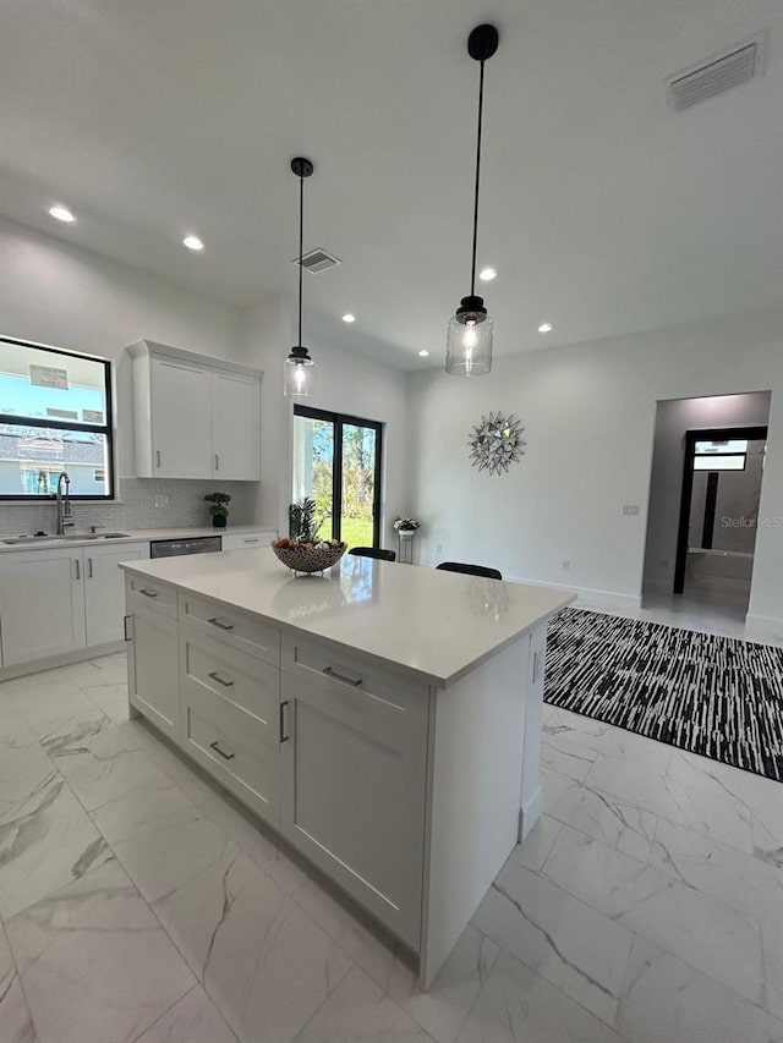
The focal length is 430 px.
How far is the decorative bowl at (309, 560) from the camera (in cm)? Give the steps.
Endpoints: (273, 552), (345, 552)
Physical span ~ 34.5 cm
Span in the image = 345 - 273 = 72 px
Depth = focal length * physical span / span in the image = 430 * 34.5 / 72 = 206.0 cm
